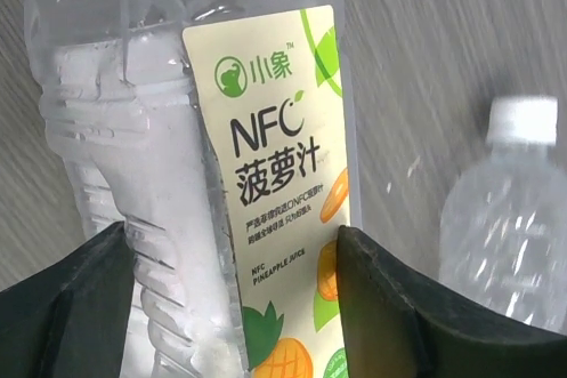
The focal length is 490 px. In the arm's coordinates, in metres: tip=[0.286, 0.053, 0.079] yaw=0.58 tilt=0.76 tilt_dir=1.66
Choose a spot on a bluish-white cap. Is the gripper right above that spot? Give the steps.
Bluish-white cap: at (520, 113)
Where the gripper would land: (230, 235)
Offset right in the image: about 0.167 m
Offset up in the image: about 0.029 m
Image right, in the arm's axes = (cos(yaw), sin(yaw)) = (cos(0.58), sin(0.58)) = (0.836, 0.548)
Image up, in the arm's axes = (-sin(yaw), cos(yaw)) = (-0.548, 0.836)
Move = offset right * image right + offset up * image up = 0.167 * (0.836, 0.548) + 0.029 * (-0.548, 0.836) = (0.124, 0.116) m
Target = tip + move = (0.286, 0.053) + (0.124, 0.116) = (0.410, 0.169) m
Length of the move = sqrt(0.124^2 + 0.116^2) = 0.170 m
Lined up (within 0.02 m)? 0.170 >= 0.02, so no
